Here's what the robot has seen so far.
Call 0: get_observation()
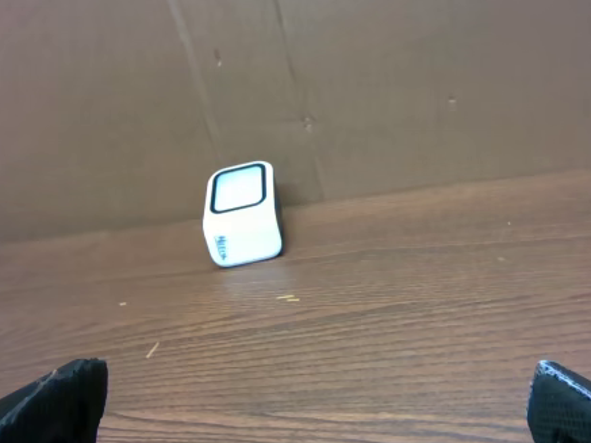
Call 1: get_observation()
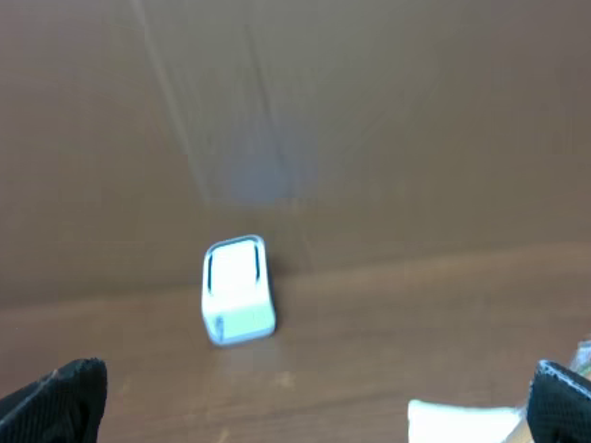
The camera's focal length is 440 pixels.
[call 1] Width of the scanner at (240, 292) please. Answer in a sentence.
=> I'd put it at 94 mm.
